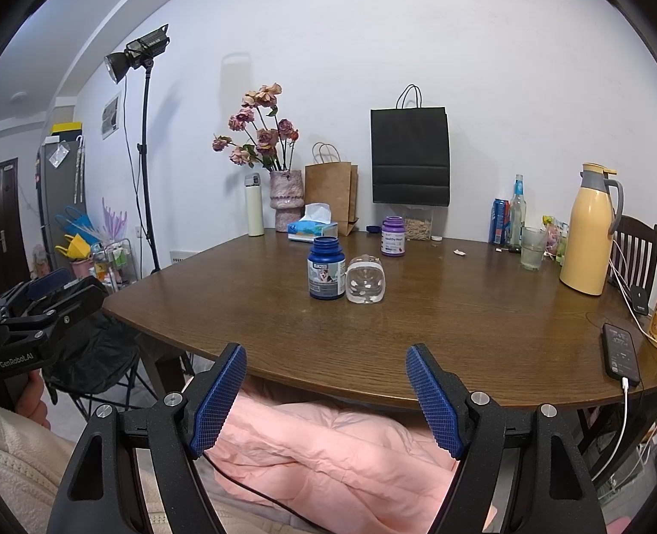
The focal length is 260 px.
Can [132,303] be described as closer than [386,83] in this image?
Yes

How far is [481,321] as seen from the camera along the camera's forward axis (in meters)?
0.351

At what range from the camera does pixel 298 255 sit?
70.0cm

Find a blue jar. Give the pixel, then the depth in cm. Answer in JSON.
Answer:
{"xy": [326, 274], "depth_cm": 42.5}

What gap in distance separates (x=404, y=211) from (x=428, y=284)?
42.4 cm

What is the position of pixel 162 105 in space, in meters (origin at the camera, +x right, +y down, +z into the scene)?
(-1.005, -0.992, 1.140)

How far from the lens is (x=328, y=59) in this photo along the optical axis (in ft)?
2.671

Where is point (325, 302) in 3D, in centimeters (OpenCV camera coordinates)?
(-0.5, 5.9, 43.5)

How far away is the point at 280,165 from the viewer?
3.066ft

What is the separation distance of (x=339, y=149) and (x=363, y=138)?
102 mm

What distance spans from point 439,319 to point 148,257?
1.861 meters

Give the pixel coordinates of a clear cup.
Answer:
(366,281)

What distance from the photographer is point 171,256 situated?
145.3cm

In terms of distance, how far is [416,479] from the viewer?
0.603ft

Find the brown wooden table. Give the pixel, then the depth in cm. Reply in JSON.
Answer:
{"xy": [416, 327], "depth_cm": 35.1}

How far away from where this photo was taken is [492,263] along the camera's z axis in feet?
1.991

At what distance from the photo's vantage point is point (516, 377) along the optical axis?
0.744ft

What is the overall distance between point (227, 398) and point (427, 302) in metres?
0.393

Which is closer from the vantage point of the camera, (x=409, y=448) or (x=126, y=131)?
(x=409, y=448)
